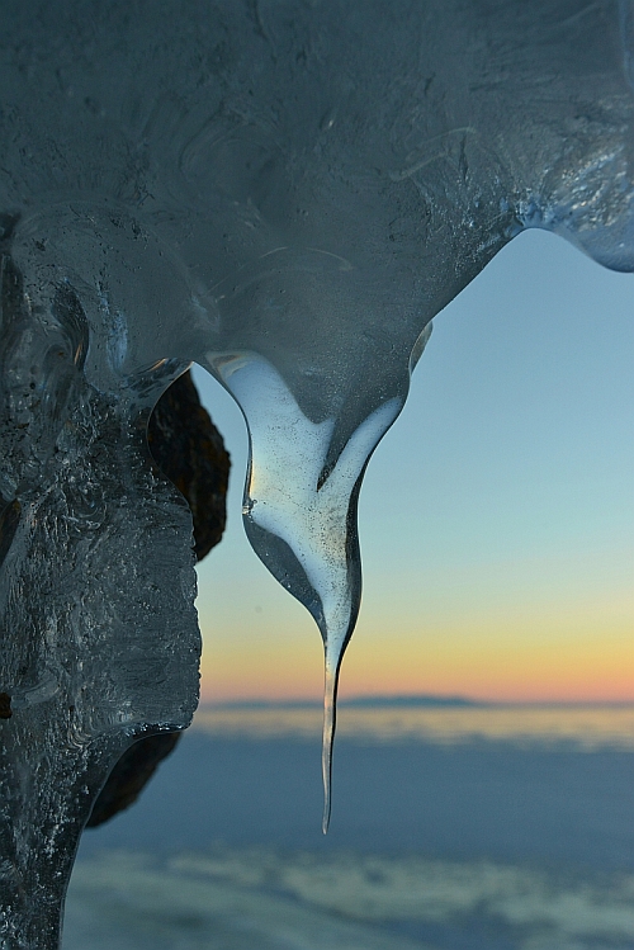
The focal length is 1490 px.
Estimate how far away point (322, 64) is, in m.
0.554
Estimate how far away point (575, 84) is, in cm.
55.5
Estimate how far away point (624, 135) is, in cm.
55.6
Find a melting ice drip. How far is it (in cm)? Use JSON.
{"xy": [306, 507], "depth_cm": 59.7}
